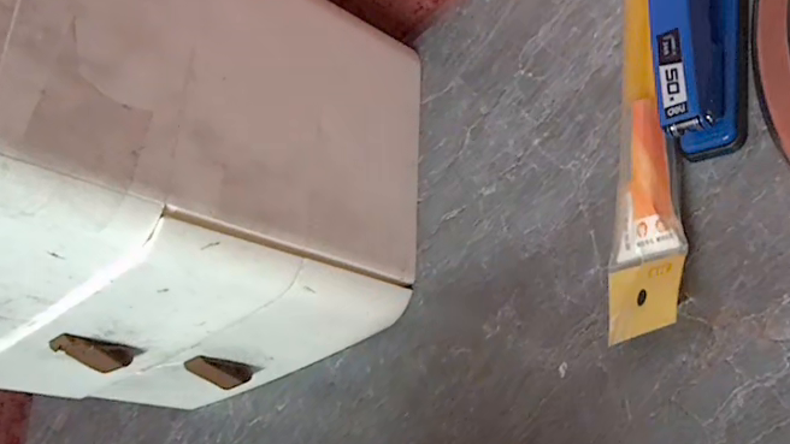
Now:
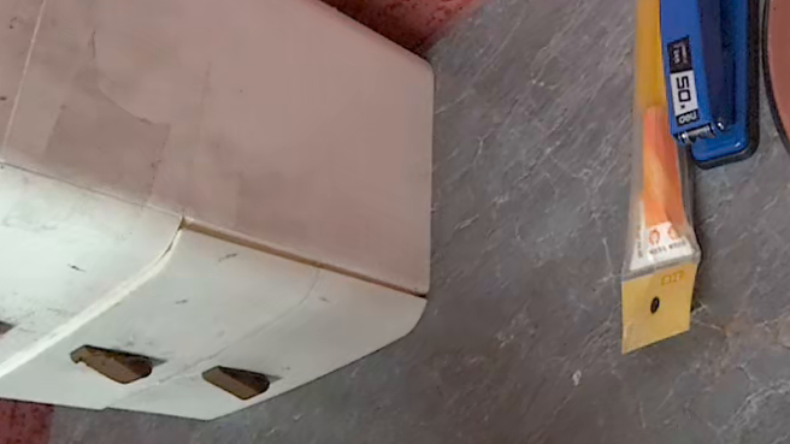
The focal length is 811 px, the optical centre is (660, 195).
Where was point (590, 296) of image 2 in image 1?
[576, 288]
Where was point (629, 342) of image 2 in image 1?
[615, 334]
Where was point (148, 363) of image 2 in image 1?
[128, 353]
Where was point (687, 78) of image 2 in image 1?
[676, 71]
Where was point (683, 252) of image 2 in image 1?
[670, 244]
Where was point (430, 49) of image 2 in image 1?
[417, 39]
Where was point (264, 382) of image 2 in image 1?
[246, 372]
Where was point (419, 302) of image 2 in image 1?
[405, 293]
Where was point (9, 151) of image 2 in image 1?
out of view
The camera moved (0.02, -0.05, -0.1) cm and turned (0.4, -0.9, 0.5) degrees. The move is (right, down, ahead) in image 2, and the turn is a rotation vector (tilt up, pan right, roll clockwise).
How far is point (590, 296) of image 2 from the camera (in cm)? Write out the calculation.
Same point in image 1: (576, 288)
Lens distortion: small
With the camera's turn undone = (576, 288) rotated by (-0.4, 0.9, -0.5) degrees = (590, 294)
Disparity in y = 294 - 296 = -2 px, too small to triangulate
Depth ≈ 43.3 cm
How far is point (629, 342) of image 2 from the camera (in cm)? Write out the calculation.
Same point in image 1: (615, 334)
Lens distortion: small, but non-square pixels can throw off triangulation
Depth ≈ 39.7 cm
